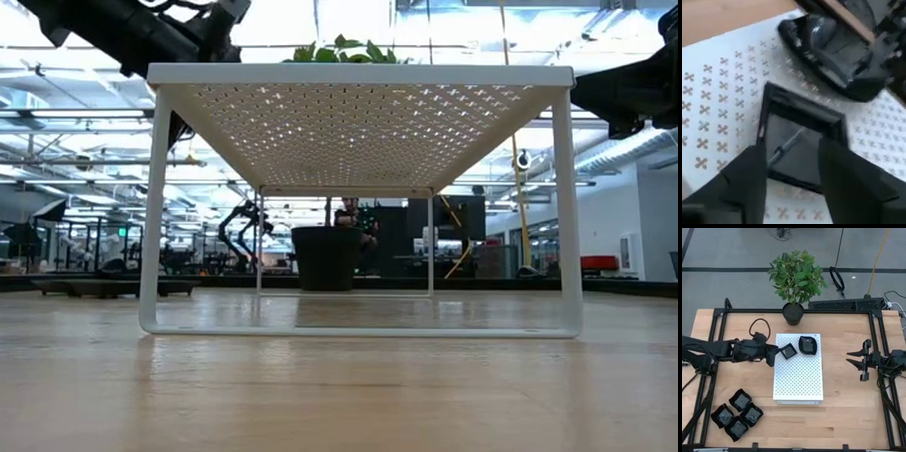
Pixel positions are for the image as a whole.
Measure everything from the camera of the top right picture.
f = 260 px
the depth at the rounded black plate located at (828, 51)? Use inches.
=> 8.7in
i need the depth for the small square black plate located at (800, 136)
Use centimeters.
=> 16.1cm
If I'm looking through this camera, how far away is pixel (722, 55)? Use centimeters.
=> 18.4cm
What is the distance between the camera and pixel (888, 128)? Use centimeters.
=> 24.5cm
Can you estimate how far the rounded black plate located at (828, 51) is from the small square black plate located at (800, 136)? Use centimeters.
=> 9.3cm
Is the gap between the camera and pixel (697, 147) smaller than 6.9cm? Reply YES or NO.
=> NO
